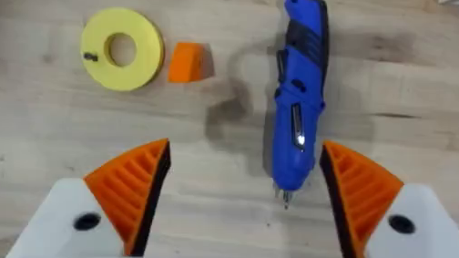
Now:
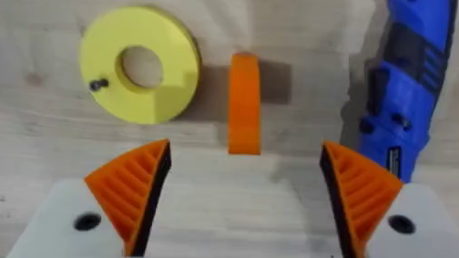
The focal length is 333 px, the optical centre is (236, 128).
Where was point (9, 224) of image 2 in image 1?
[2, 183]
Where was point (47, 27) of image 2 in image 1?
[62, 22]
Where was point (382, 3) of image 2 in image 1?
[284, 12]
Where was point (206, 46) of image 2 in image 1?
[168, 37]
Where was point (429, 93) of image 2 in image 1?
[315, 65]
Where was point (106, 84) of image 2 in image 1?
[96, 59]
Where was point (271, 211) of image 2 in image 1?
[216, 176]
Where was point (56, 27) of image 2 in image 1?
[68, 22]
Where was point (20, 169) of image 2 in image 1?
[22, 131]
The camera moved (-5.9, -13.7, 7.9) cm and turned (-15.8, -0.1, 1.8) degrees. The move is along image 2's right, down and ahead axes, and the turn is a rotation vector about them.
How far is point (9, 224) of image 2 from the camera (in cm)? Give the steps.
In image 1: (2, 183)
Lens distortion: small
Without the rotation = (2, 183) rotated by (15.8, 0.1, -1.8) degrees = (6, 98)
Parallax in y = 98 − 224 = -126 px
Pixels from centre = 98 − 128 = -30 px
Depth = (focal length × move down − pixels from centre × move ahead) ÷ parallax = (333 × (-13.7) − (-30) × 7.9) ÷ (-126) = (-4562.1 − (-237)) ÷ (-126) = -4325.1 ÷ (-126) = 34.3 cm
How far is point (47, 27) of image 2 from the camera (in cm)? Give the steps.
In image 1: (62, 22)
Lens distortion: small
Without the rotation = (62, 22) rotated by (15.8, 0.1, -1.8) degrees = (33, -85)
Parallax in y = -85 − 27 = -112 px
Pixels from centre = -85 − 128 = -213 px
Depth = (focal length × move down − pixels from centre × move ahead) ÷ parallax = (333 × (-13.7) − (-213) × 7.9) ÷ (-112) = (-4562.1 − (-1682.7)) ÷ (-112) = -2879.4 ÷ (-112) = 25.7 cm
